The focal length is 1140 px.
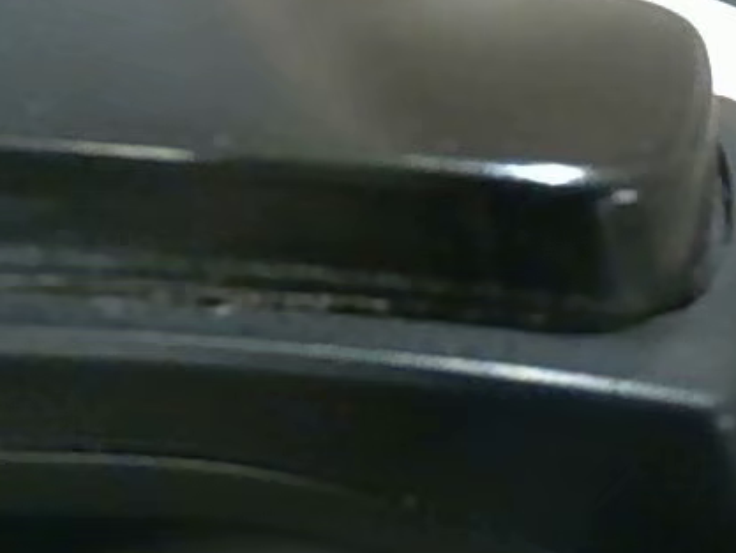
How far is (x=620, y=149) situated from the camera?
2.07 inches

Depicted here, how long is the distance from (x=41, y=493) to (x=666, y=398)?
29mm

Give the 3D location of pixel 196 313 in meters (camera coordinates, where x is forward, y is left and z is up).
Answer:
(0.054, 0.007, -0.002)

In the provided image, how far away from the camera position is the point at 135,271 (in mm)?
55

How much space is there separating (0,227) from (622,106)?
2.9 cm

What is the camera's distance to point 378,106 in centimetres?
5.6

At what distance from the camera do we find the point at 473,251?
2.07 inches

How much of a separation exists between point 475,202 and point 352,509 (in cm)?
1.5

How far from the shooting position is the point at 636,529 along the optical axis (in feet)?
0.169

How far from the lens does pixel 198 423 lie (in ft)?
0.175

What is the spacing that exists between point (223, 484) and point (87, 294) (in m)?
0.010

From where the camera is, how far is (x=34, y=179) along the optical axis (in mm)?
54

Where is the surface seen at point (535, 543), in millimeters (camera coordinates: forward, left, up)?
(53, -8, -13)

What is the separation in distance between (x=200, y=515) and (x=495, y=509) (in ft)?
0.044

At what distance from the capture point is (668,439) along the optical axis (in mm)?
49

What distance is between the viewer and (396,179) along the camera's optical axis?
0.052 meters

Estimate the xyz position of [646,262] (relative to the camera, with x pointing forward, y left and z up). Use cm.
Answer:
(5.2, -1.3, 0.1)
